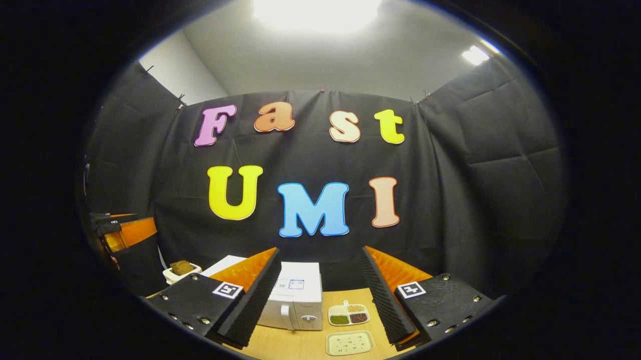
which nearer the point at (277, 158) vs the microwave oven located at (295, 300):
microwave oven located at (295, 300)
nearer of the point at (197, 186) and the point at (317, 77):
point at (197, 186)
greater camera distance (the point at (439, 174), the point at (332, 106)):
point at (332, 106)
